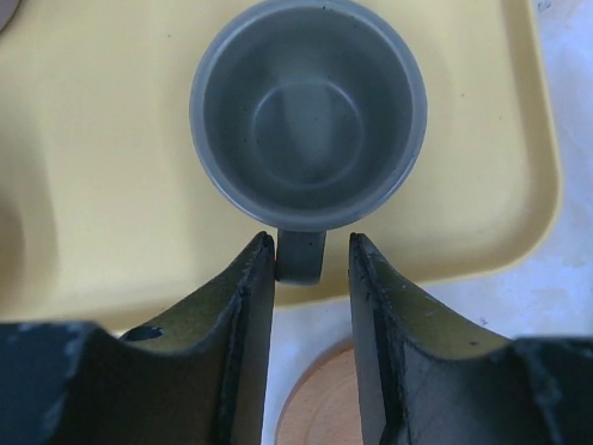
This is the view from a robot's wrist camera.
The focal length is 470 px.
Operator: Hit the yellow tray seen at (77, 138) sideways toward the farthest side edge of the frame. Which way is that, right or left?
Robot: right
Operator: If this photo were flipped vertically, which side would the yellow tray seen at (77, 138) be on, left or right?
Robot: left
